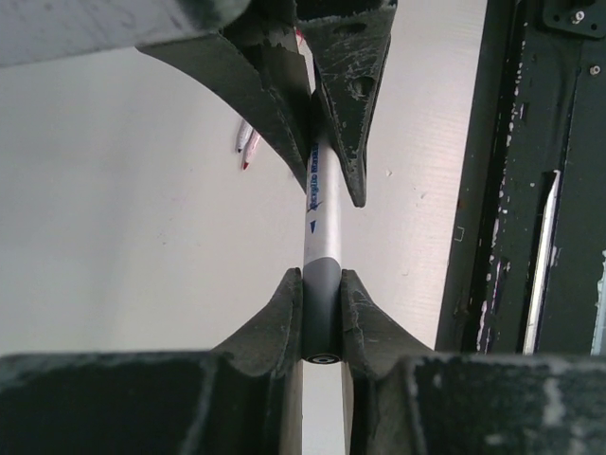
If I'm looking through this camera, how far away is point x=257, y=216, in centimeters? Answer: Around 37.0 centimeters.
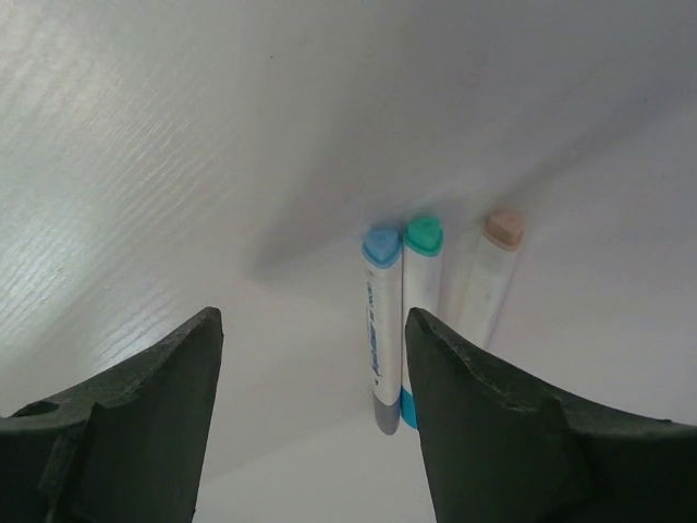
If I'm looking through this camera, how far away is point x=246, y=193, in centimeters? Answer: Around 13.7 centimeters.
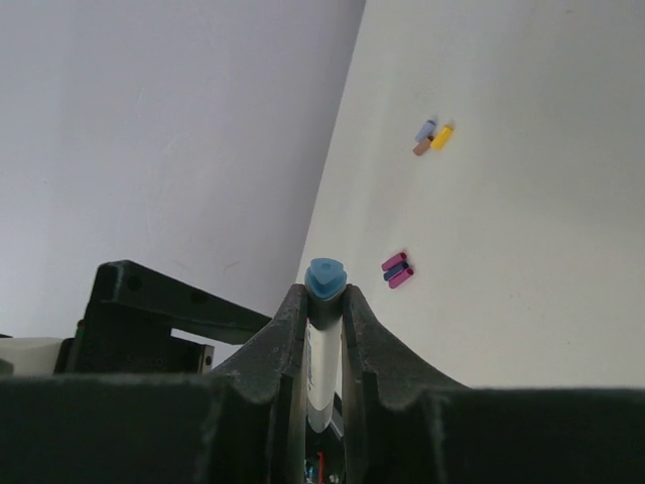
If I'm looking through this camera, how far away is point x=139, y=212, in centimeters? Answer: Around 78.0 centimeters.
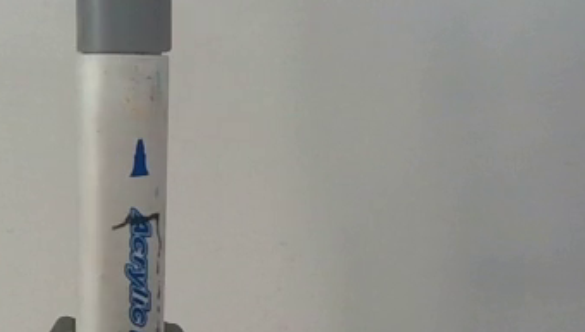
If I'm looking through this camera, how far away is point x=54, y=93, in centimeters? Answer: Around 34.6 centimeters.
